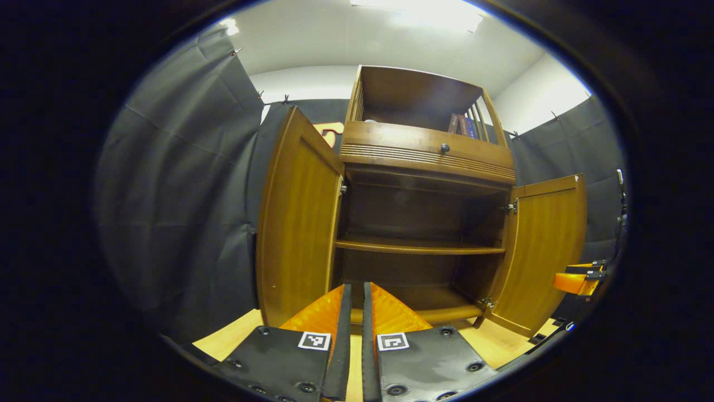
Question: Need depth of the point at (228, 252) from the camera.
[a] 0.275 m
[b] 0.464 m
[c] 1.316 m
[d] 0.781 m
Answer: d

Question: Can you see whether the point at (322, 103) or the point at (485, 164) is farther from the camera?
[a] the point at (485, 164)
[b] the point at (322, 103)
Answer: b

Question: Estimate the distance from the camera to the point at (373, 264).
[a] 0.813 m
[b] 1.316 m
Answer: a

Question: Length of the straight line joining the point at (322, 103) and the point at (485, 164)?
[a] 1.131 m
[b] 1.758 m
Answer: a

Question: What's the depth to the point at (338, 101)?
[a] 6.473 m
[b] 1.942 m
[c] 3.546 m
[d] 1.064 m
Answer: d

